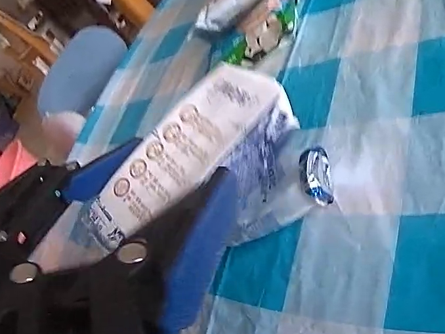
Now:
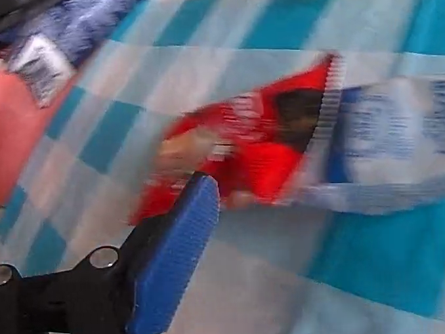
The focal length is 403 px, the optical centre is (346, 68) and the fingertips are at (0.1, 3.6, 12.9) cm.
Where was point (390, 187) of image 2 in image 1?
[238, 227]
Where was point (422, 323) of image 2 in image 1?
[275, 315]
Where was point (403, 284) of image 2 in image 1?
[263, 291]
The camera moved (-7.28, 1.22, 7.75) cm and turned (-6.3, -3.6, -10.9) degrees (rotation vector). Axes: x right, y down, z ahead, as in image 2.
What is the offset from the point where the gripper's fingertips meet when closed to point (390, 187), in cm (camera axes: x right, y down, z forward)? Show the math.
Match in image 1: (238, 227)
Lens distortion: too large to triangulate
Depth ~ 13.2 cm
Right of the camera = (x - centre x) * depth / focal length = (390 - 346) * 13.2 / 403 = 1.4 cm
Down from the camera = (y - centre y) * depth / focal length = (187 - 68) * 13.2 / 403 = 3.9 cm
Offset = (right, down, depth) - fingertips = (1.4, 3.9, 13.2) - (0.1, 3.6, 12.9) = (1.3, 0.3, 0.3) cm
Between the fingers? yes
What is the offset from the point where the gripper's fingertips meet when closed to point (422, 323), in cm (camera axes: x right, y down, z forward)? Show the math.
Match in image 1: (275, 315)
Lens distortion: too large to triangulate
Depth ~ 11.5 cm
Right of the camera ~ 2.6 cm
Down from the camera ~ 8.6 cm
Offset = (right, down, depth) - fingertips = (2.6, 8.6, 11.5) - (0.1, 3.6, 12.9) = (2.5, 5.0, -1.4) cm
Between the fingers? no
